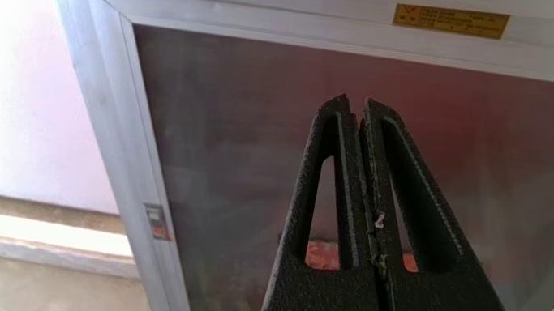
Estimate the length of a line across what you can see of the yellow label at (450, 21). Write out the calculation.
Physical size ≈ 8.8 cm
Edges: (394, 16), (505, 27)
Size in pixels = √((505 − 394)² + (27 − 16)²) = 112 px
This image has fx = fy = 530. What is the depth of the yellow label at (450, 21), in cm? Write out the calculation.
Distance = focal length × physical size / size in pixels = 530 × 8.8 / 112 = 41.6 cm
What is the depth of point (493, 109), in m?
0.48
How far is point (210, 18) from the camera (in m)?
0.45
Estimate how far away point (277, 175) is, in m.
0.60
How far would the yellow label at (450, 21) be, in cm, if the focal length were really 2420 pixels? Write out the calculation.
Distance = focal length × physical size / size in pixels = 2420 × 8.8 / 112 = 190.1 cm
